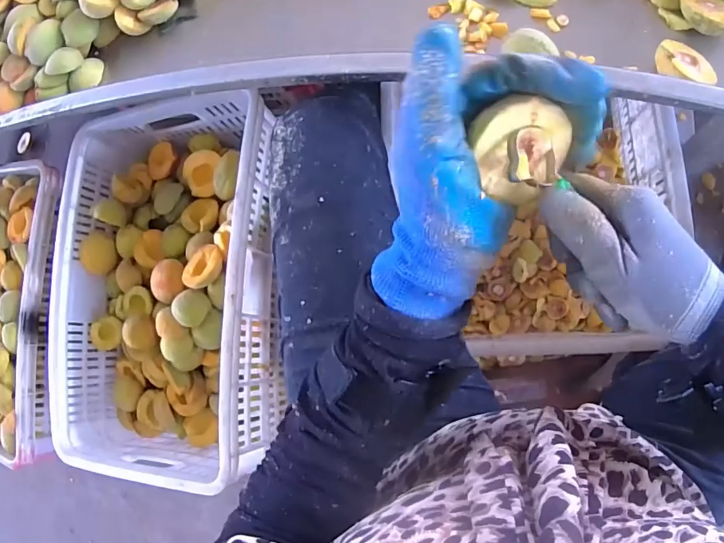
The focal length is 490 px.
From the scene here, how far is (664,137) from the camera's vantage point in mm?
474

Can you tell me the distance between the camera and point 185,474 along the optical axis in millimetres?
563

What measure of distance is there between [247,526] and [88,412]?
0.574m

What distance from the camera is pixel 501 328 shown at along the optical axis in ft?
2.157

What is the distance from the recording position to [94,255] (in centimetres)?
71.3

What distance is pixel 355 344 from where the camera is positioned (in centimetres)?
26.3

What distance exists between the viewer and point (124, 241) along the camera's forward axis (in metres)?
0.704

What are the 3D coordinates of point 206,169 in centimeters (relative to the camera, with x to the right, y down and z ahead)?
(-23.2, -15.1, 69.0)

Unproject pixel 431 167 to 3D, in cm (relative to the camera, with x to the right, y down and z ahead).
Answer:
(3.0, -4.6, 21.2)

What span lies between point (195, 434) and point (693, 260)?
705 millimetres

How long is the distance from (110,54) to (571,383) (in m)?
0.799

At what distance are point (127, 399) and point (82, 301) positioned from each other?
0.175 metres

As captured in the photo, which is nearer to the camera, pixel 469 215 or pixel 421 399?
pixel 469 215

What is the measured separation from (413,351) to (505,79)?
0.149 meters

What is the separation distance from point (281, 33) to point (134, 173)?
39.7 centimetres

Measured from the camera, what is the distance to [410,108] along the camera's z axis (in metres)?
0.211

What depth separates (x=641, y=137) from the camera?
0.539 metres

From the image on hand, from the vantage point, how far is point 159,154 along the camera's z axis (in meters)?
0.747

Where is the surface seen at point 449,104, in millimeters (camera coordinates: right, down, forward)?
(37, -74, 206)
